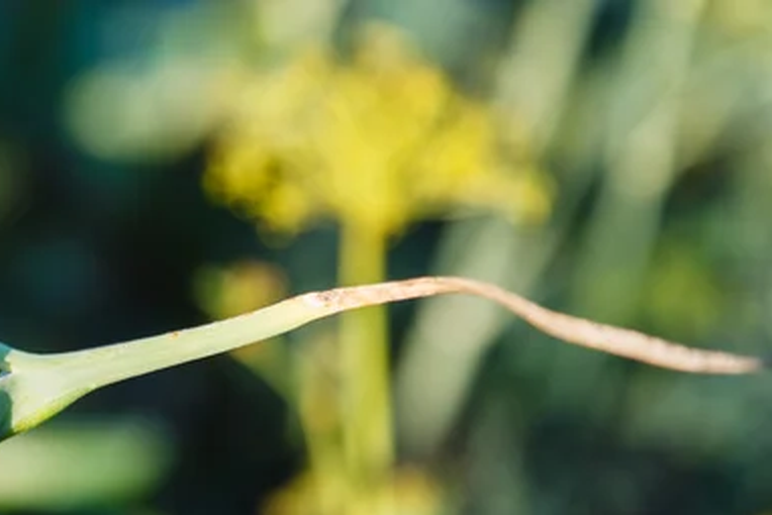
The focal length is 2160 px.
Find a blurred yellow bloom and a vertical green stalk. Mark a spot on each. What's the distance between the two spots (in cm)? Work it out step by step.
Blurred yellow bloom: at (368, 146), depth ≈ 50.9 cm
Vertical green stalk: at (366, 463), depth ≈ 53.1 cm
Offset across the image ≈ 7.5 cm
Depth offset = 53.1 - 50.9 = 2.2 cm
Distance = sqrt(offset across the image^2 + depth offset^2) = sqrt(7.5^2 + 2.2^2) = 7.8 cm
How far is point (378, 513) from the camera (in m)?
0.53
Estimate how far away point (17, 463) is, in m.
0.66
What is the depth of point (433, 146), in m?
0.52
